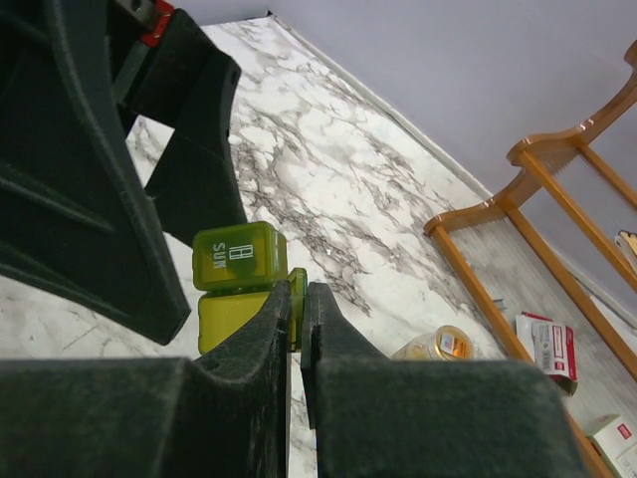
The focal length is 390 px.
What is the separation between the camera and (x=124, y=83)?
0.166 meters

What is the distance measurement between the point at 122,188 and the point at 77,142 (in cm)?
1.8

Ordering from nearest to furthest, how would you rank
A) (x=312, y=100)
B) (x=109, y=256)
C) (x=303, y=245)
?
1. (x=109, y=256)
2. (x=303, y=245)
3. (x=312, y=100)

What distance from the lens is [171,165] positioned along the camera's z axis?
0.683ft

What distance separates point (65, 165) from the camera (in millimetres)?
109

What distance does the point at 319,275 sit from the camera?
0.451m

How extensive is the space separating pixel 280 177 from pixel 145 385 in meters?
0.498

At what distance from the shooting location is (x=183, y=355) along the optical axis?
0.355 metres

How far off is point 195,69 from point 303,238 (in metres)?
0.294

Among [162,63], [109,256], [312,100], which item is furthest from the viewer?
[312,100]

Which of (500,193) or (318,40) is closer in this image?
(500,193)

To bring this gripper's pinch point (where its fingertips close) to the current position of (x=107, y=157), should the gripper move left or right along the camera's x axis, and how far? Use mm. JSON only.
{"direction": "left", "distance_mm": 50}

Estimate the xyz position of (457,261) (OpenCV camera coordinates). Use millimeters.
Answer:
(174, 26, 498)

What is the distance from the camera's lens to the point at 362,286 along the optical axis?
46.1 centimetres

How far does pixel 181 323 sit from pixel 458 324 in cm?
41.7

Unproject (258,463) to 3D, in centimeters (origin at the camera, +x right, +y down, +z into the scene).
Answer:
(-1.0, 3.6, 6.3)

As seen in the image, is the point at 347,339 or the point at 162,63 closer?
the point at 347,339

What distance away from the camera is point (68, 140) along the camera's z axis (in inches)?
4.26

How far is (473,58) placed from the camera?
589 millimetres

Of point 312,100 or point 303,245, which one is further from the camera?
point 312,100

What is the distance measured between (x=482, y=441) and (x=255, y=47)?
2.484ft

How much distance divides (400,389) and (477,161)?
27.32 inches

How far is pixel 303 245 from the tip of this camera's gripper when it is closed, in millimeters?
320

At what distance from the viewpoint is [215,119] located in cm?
20.3

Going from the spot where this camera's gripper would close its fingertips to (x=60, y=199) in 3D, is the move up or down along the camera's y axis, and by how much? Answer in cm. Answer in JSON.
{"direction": "up", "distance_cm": 3.0}

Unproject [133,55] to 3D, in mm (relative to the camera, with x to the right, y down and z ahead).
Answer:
(-79, -78, 164)

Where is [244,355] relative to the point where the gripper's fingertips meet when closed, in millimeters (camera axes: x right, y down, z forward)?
(-9, 5, -69)
